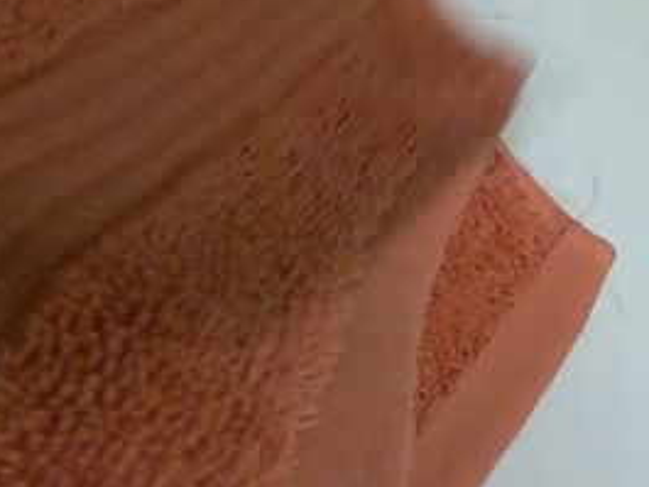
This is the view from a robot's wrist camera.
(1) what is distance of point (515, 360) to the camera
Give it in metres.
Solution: 0.210 metres.
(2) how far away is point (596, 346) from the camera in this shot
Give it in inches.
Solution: 9.6 inches.
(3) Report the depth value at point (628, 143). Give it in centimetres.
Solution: 30.5 centimetres.
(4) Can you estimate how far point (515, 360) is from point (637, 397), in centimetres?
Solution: 5.3 centimetres.
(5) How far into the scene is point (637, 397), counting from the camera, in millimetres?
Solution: 245 millimetres.
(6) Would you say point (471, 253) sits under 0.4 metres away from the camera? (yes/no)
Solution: Yes.
